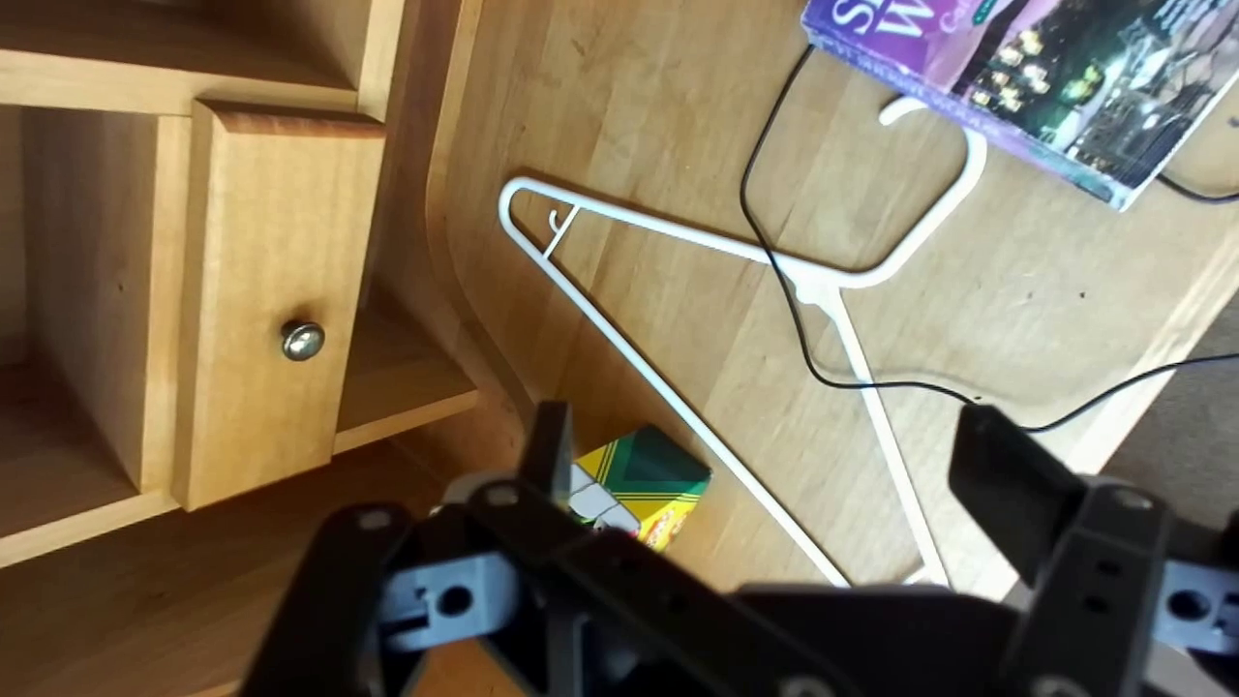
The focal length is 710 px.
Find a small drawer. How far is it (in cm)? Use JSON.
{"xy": [282, 161], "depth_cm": 30.9}
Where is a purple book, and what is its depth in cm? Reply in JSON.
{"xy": [1086, 80], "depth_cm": 29.5}
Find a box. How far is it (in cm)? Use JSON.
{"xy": [639, 480], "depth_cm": 43.1}
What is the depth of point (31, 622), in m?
0.392
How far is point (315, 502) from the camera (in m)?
0.534
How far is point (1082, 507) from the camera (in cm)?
11.4
